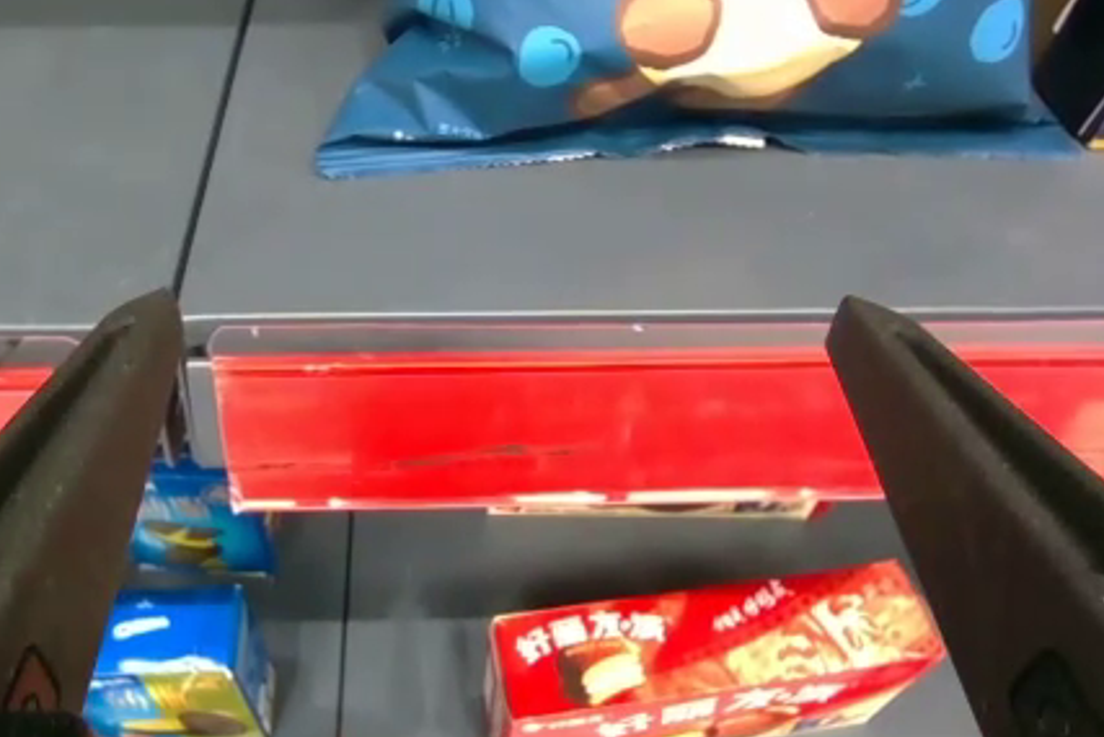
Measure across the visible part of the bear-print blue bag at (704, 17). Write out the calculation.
Physical size ≈ 16.4 cm
Opposite edges: (387, 28), (1027, 7)
Size in the image = √((1027 - 387)² + (28 - 7)²) = 640 px
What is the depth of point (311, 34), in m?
0.274
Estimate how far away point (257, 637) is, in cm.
49.2
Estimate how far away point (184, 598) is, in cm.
44.8
